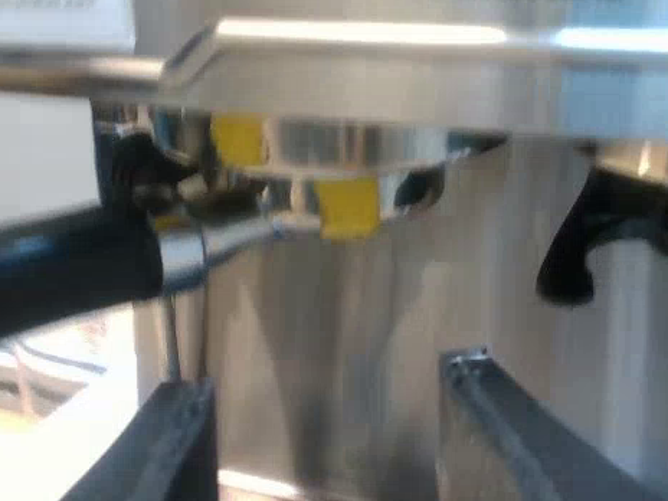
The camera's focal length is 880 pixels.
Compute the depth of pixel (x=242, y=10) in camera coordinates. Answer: Seen from the camera, pixel (x=242, y=10) lies at a depth of 0.159 metres.
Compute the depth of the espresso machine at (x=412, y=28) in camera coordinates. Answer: Seen from the camera, the espresso machine at (x=412, y=28) lies at a depth of 0.150 metres.
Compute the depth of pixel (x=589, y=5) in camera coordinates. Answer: Seen from the camera, pixel (x=589, y=5) lies at a depth of 0.139 metres.
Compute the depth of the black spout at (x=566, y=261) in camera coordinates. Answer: Seen from the camera, the black spout at (x=566, y=261) lies at a depth of 0.211 metres.
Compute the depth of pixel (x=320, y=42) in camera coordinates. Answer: Seen from the camera, pixel (x=320, y=42) lies at a depth of 0.156 metres.
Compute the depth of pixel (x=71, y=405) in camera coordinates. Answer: Seen from the camera, pixel (x=71, y=405) lies at a depth of 0.406 metres.
